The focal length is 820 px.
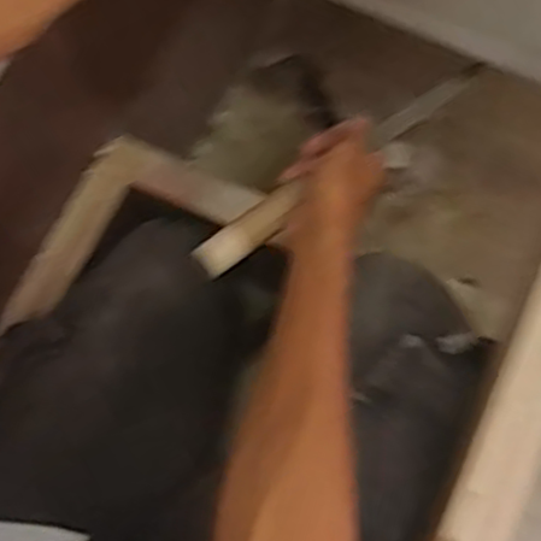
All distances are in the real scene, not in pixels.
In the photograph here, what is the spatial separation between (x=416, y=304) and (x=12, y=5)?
1.087 ft

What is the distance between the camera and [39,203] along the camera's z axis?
72.3 cm

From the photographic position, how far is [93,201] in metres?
0.73

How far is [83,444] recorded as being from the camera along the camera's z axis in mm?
617

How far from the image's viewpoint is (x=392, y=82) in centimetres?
93.9

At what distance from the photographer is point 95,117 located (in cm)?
78.2

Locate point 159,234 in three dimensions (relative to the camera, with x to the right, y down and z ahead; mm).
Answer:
(-94, -32, 726)

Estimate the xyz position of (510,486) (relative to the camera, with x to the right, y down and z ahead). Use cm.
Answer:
(13.5, 12.1, 44.9)

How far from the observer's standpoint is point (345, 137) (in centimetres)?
60.8

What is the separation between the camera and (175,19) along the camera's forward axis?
75.0 cm

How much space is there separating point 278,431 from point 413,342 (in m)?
0.12

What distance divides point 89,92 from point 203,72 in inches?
4.13

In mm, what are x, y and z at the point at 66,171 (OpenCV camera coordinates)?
(-177, -88, 749)

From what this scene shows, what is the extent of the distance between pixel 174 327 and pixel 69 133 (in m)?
0.21

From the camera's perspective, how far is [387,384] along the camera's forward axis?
21.34 inches

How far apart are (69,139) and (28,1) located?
15.69 inches

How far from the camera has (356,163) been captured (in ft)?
1.93

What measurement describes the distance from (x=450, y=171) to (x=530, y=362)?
48.3 cm
